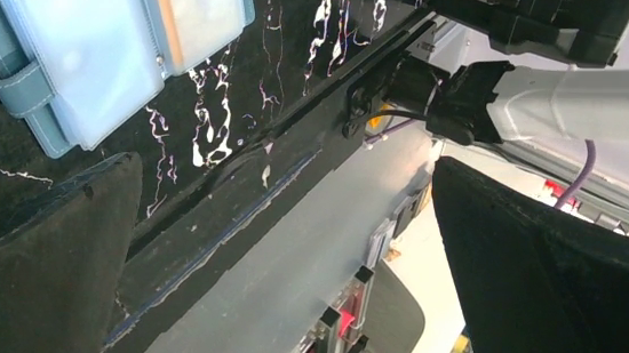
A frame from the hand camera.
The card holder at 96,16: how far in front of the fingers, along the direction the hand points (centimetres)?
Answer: I'd say 10 centimetres.
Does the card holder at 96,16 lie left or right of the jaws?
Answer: The answer is left.
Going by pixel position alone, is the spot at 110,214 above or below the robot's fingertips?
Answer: In the picture, the spot at 110,214 is below the robot's fingertips.
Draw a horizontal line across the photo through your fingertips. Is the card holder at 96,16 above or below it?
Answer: In the photo, the card holder at 96,16 is above the fingertips.
